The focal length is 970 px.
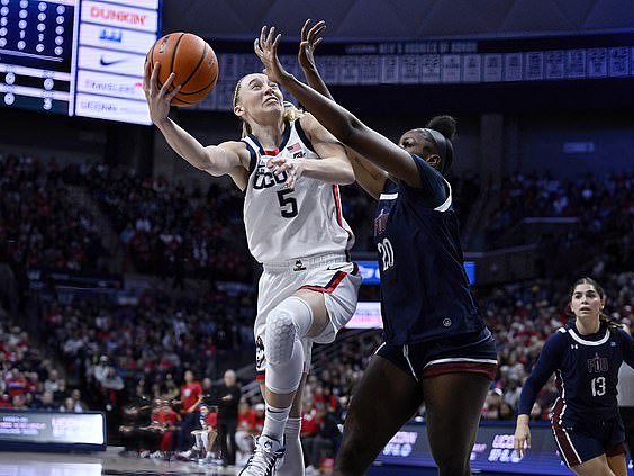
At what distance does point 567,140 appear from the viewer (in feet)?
92.0

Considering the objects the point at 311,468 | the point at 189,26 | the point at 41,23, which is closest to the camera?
the point at 311,468

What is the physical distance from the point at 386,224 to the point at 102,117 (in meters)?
19.7

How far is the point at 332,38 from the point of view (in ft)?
91.2

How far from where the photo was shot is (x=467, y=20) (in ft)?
90.1

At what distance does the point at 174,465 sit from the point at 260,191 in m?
8.34

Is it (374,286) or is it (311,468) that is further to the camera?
(374,286)

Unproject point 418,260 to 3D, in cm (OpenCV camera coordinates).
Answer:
(46, 10, 439)

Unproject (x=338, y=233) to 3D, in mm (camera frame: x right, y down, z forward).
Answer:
(126, -26, 5619)

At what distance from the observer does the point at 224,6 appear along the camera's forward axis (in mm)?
28481

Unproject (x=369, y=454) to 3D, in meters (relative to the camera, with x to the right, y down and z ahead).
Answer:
(0.23, 0.96, 4.34)

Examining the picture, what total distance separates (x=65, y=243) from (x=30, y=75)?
14.0 ft

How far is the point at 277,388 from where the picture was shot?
4974mm

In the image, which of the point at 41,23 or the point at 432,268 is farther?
the point at 41,23

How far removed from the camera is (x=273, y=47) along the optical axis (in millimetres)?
4322

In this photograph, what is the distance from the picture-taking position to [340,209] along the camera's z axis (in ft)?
19.0

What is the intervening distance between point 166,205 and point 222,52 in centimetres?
458

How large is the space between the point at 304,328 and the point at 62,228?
2081 centimetres

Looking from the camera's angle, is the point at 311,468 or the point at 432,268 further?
the point at 311,468

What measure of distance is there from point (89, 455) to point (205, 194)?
1392 centimetres

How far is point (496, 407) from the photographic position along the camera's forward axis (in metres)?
14.7

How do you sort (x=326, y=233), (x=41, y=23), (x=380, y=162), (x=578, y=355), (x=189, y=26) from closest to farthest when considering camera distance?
(x=380, y=162) < (x=326, y=233) < (x=578, y=355) < (x=41, y=23) < (x=189, y=26)

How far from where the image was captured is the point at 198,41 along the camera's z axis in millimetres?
5382
